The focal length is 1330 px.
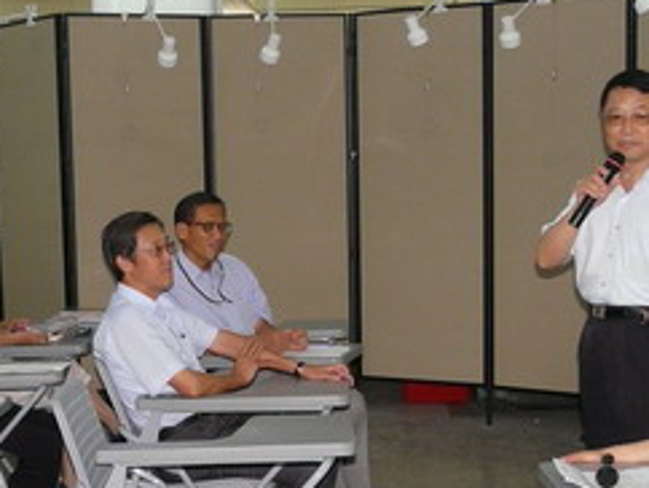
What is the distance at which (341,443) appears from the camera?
3167 millimetres

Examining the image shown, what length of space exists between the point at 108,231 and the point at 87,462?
3.18 ft

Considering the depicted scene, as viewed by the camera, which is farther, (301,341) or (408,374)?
(408,374)

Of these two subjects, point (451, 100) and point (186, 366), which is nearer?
point (186, 366)

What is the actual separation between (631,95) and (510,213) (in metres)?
3.22

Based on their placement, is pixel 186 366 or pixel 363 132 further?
pixel 363 132

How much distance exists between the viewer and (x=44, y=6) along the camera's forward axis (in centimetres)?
1419

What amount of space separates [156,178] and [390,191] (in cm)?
124

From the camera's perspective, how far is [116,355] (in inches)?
154

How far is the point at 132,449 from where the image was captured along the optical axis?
10.5 ft

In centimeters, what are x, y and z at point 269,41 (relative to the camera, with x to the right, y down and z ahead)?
(-29, -105, 703)

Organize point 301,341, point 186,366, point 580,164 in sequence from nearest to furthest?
point 186,366
point 301,341
point 580,164

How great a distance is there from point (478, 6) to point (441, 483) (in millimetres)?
2549

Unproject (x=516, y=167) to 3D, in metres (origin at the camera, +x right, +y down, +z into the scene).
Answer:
(0.96, -0.38, 6.79)

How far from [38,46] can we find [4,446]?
3295 millimetres

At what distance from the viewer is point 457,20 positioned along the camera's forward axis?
22.7ft

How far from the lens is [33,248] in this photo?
7224 millimetres

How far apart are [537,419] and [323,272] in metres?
1.39

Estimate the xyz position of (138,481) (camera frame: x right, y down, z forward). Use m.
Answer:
(-0.52, 0.66, 3.65)

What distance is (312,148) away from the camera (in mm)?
7223

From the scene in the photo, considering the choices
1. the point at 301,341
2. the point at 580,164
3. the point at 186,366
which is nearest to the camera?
the point at 186,366

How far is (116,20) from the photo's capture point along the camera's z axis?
709 cm

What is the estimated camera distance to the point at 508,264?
6.85 metres
